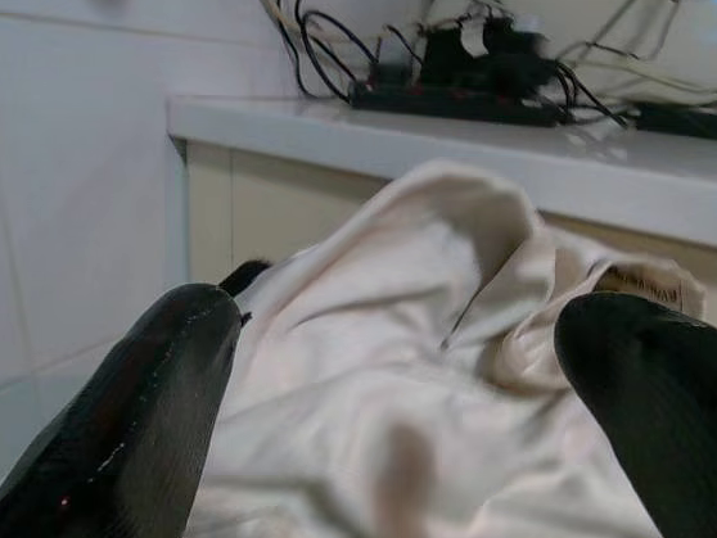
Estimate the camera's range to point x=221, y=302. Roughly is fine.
90 mm
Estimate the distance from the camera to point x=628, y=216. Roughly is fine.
312 mm
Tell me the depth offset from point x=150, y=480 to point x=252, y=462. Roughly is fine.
77 mm
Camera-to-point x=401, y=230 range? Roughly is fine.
188 mm
